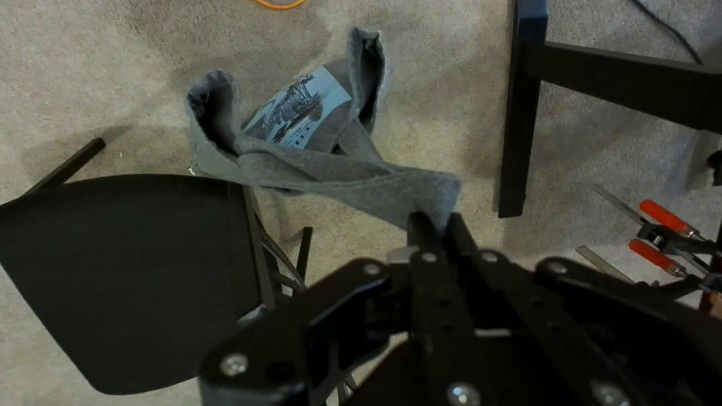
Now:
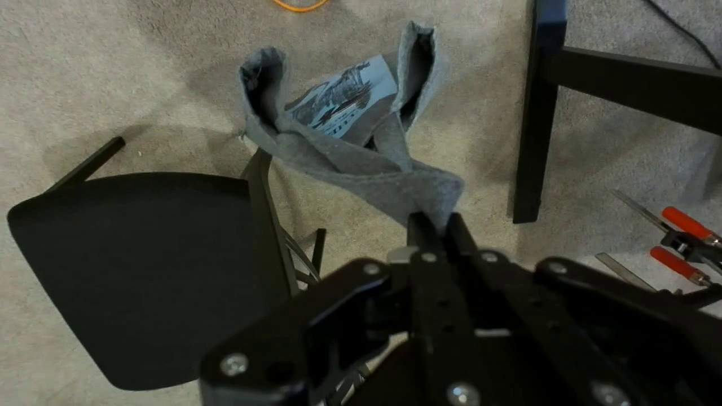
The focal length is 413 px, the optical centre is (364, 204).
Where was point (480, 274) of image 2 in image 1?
on the gripper
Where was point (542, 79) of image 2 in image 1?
[524, 74]
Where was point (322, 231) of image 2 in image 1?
[309, 229]
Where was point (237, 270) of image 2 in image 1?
[220, 271]
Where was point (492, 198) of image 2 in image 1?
[477, 193]
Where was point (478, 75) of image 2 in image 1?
[461, 71]
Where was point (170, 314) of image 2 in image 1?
[153, 318]
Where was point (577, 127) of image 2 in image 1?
[561, 121]
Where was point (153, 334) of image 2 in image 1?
[137, 337]
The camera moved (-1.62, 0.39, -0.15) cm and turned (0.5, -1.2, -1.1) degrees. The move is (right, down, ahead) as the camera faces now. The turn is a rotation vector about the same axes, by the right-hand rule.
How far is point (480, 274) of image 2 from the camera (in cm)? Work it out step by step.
Match in image 1: it moves with the camera, so can't triangulate
Depth by eye ≈ 12.0 cm
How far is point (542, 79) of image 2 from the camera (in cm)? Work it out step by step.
Match in image 1: (524, 74)
Lens distortion: small
With the camera's turn undone = (524, 74) rotated by (-0.5, 1.2, 1.1) degrees = (536, 80)
Shift in x = 536 - 542 = -6 px, too small to triangulate
Depth by eye ≈ 110.6 cm
